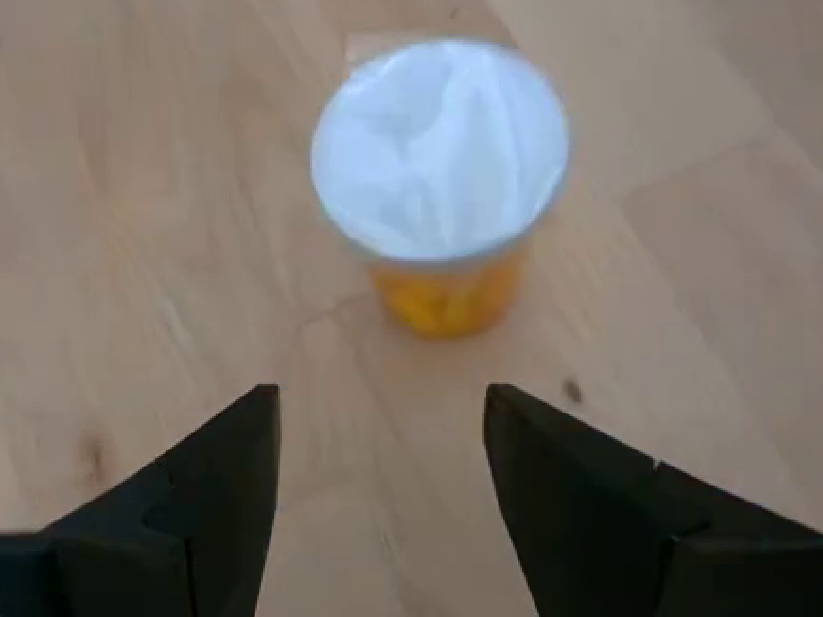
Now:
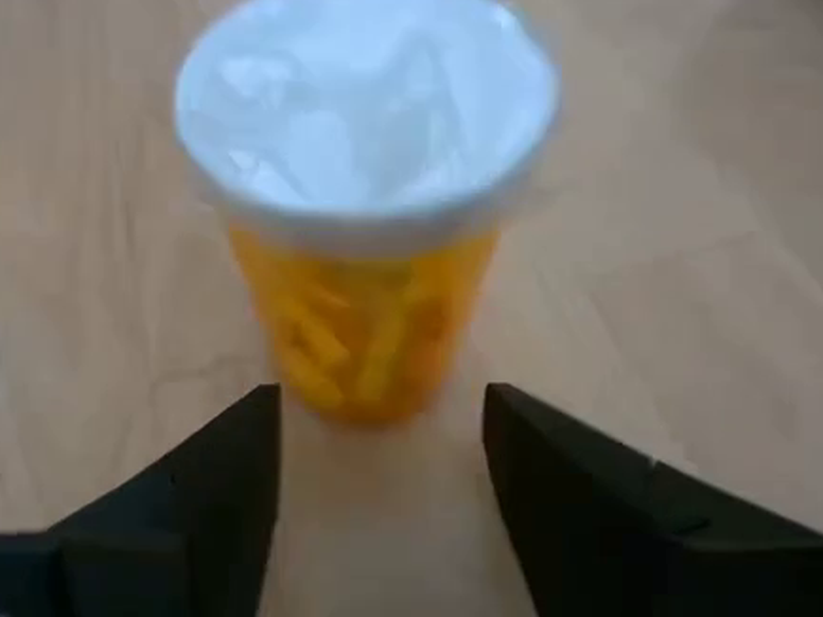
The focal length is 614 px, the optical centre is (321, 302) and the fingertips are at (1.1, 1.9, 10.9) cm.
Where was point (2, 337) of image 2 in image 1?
[176, 302]
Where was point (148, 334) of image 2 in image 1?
[283, 287]
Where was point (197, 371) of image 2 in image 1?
[326, 313]
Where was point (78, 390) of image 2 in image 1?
[242, 337]
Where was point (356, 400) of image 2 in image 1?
[446, 324]
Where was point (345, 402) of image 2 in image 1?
[438, 326]
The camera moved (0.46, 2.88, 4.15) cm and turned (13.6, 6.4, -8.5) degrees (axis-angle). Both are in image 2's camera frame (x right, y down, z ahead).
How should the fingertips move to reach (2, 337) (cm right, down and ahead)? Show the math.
Match in image 1: (176, 302)
Lens distortion: small
Without the rotation = (176, 302) rotated by (-13.6, -6.4, 8.5) degrees = (87, 424)
Shift in y = 424 - 337 = 87 px
Pixels from centre = 424 - 302 = 122 px
Depth = (focal length × move down - pixels from centre × move ahead) / shift = (614 × 2.88 - 122 × 4.15) / 87 = (1768.32 - 506.3) / 87 = 1262.02 / 87 = 14.5 cm
Right of the camera = (x - centre x) × depth / focal length = (2 - 321) × 14.5 / 614 = -7.5 cm
Down from the camera = (y - centre y) × depth / focal length = (337 - 302) × 14.5 / 614 = 0.8 cm
Offset = (right, down, depth) - fingertips = (-7.5, 0.8, 14.5) - (1.1, 1.9, 10.9) = (-8.6, -1.1, 3.6) cm
Between the fingers? no
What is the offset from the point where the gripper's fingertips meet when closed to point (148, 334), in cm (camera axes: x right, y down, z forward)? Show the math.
Match in image 1: (283, 287)
Lens distortion: small
Without the rotation = (283, 287) rotated by (-13.6, -6.4, 8.5) degrees = (203, 424)
Shift in y = 424 - 334 = 90 px
Pixels from centre = 424 - 302 = 122 px
Depth = (focal length × move down - pixels from centre × move ahead) / shift = (614 × 2.88 - 122 × 4.15) / 90 = (1768.32 - 506.3) / 90 = 1262.02 / 90 = 14.0 cm
Right of the camera = (x - centre x) × depth / focal length = (148 - 321) × 14.0 / 614 = -3.9 cm
Down from the camera = (y - centre y) × depth / focal length = (334 - 302) × 14.0 / 614 = 0.7 cm
Offset = (right, down, depth) - fingertips = (-3.9, 0.7, 14.0) - (1.1, 1.9, 10.9) = (-5.0, -1.2, 3.1) cm
Between the fingers? no
